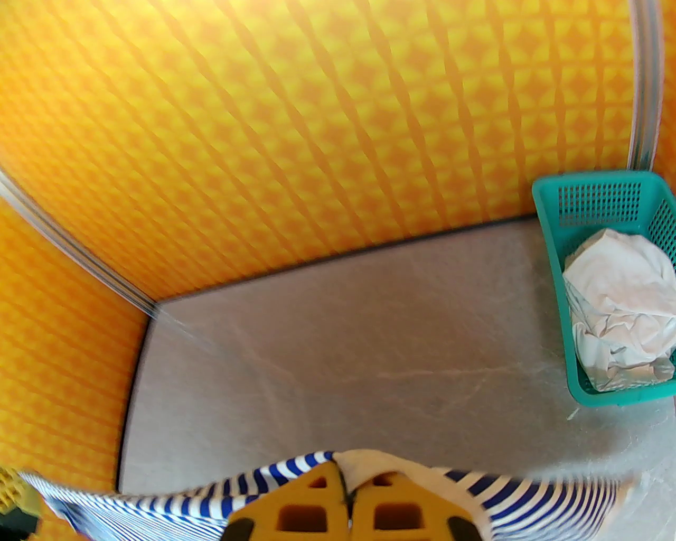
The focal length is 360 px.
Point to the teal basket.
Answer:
(557, 253)

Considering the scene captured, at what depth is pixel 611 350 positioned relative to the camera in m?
0.352

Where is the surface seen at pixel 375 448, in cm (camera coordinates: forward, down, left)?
(46.1, 22.5, -5.0)

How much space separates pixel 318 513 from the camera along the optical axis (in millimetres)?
67

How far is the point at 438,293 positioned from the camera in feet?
1.808

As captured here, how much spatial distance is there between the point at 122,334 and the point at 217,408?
426mm

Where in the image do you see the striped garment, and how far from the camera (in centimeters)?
(514, 502), 7.9 centimeters

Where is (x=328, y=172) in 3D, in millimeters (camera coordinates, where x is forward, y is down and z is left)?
(527, -178, 17)

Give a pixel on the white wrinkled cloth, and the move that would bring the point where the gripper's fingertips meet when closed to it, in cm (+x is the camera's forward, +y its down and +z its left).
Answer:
(618, 296), offset (28.5, -3.8, -38.8)

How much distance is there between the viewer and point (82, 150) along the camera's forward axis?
445mm

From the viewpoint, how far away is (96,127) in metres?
0.411

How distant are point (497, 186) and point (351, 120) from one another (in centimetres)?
26.1

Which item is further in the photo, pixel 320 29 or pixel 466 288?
pixel 466 288

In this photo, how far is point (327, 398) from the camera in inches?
20.97

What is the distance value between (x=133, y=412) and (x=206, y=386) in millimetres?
250

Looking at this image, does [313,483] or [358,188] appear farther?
[358,188]

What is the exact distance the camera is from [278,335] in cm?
63.6

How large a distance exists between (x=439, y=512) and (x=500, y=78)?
1.567ft

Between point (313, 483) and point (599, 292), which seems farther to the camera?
point (599, 292)

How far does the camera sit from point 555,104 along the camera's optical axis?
0.377 metres
